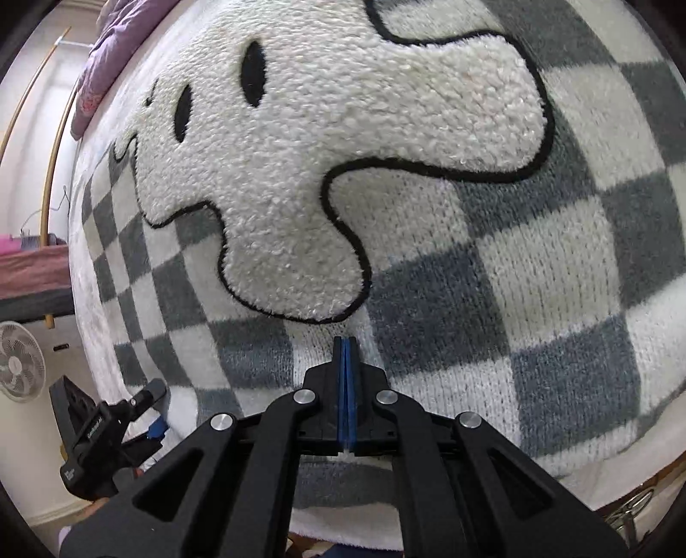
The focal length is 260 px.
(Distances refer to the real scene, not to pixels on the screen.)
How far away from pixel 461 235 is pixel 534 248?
0.03 metres

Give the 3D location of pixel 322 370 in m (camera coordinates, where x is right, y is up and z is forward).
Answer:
(-0.008, -0.036, 0.102)

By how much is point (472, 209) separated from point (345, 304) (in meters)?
0.07

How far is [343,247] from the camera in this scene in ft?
0.39

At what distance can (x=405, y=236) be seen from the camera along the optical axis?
0.343ft

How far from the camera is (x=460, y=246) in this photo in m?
0.10

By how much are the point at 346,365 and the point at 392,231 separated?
57 mm

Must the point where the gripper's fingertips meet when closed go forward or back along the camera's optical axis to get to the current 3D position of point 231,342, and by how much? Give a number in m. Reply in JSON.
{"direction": "forward", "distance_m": 0.035}

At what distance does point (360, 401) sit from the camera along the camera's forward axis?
0.08 meters

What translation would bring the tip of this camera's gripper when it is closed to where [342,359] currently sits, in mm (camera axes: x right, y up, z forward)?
(-1, 3, -21)

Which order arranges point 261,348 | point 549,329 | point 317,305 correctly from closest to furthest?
point 549,329 < point 317,305 < point 261,348

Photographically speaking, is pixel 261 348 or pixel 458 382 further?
pixel 261 348

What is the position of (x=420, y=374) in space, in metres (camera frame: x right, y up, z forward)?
(0.036, -0.043, 0.112)

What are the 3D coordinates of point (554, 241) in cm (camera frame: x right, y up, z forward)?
(8.3, 1.5, 7.8)

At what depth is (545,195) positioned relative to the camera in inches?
2.98

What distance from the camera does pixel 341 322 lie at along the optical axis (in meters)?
0.13

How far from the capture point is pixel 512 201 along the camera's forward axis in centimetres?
8.3

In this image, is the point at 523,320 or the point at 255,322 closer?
the point at 523,320

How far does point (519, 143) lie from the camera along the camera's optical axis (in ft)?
0.24

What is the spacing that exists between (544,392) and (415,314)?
3.04 inches

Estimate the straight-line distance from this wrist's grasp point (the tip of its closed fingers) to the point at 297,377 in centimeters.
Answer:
3.6

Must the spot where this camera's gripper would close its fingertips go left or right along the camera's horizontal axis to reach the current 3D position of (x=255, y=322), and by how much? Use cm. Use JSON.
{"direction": "left", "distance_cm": 5.3}

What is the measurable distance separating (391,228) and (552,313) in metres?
0.08

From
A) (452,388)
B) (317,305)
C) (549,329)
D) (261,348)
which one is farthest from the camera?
(261,348)

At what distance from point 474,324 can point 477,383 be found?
0.094 feet

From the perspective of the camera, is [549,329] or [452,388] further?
[452,388]

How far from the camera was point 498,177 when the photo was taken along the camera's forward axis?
0.269 feet
